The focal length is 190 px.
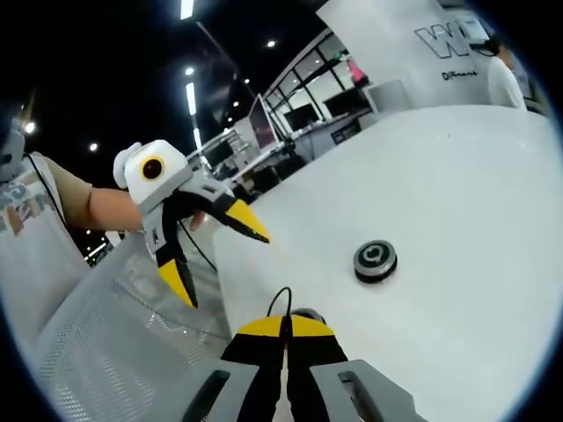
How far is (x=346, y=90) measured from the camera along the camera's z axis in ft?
7.838

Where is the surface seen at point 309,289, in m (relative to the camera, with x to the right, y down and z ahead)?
(0.027, 0.072, 0.192)

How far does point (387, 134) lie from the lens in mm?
512

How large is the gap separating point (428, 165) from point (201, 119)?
4328mm

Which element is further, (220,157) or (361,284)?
(220,157)

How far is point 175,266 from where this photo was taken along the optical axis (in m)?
0.147

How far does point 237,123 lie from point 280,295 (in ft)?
16.021

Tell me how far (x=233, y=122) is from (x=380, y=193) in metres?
4.967

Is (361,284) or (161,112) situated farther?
(161,112)

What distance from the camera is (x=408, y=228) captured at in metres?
0.180

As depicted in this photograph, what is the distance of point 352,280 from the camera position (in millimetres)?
170

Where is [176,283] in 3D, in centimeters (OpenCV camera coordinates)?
(-9.7, 5.4, 14.2)

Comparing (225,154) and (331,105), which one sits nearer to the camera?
(331,105)

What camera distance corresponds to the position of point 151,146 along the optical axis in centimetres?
14.9

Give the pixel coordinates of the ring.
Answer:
(283,301)

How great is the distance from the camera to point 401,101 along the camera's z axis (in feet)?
3.744

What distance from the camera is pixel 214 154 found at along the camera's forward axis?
3.184 metres

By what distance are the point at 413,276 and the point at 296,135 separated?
2.560 meters
